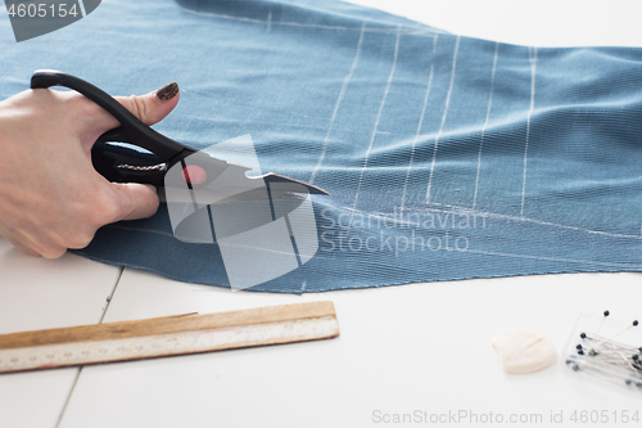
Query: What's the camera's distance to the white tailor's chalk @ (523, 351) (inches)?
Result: approximately 15.9 in
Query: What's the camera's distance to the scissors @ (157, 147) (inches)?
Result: approximately 17.5 in
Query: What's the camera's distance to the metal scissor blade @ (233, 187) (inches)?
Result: approximately 18.3 in
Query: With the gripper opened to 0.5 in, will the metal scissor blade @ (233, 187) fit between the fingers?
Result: no
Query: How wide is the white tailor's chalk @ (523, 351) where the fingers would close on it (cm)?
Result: approximately 3.3 cm
